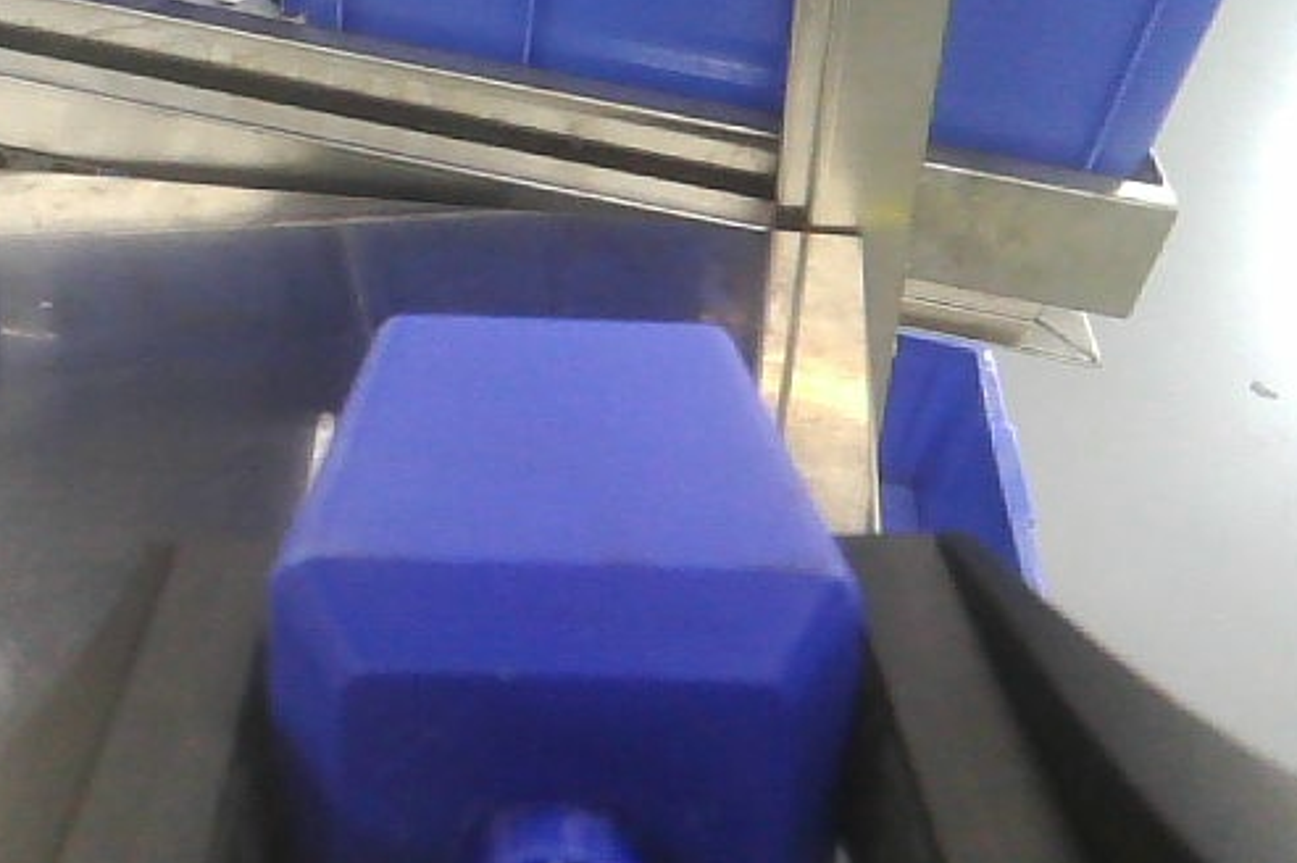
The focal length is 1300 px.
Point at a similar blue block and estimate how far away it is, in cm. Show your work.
Location: (566, 606)
Edges: (274, 632), (858, 632)
Apparent size = 858 − 274 = 584 px
Real size ≈ 4.2 cm
Distance = focal length × real size / apparent size = 1300 × 4.2 / 584 = 9.3 cm
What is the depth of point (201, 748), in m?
0.088
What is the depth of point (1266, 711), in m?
1.235
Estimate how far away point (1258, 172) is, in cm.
208.6
